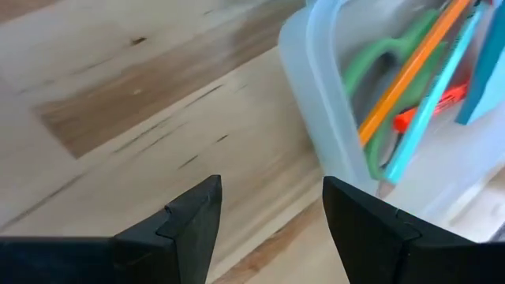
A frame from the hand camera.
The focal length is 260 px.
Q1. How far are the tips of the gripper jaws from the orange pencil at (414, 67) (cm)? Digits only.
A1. 10.3

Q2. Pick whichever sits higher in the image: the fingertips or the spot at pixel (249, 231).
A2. the fingertips

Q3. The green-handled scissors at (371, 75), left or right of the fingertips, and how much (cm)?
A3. 5.4 to the right

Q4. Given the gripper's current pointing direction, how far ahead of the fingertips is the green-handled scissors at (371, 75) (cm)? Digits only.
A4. 4.9

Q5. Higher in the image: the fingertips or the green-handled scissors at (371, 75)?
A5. the green-handled scissors at (371, 75)

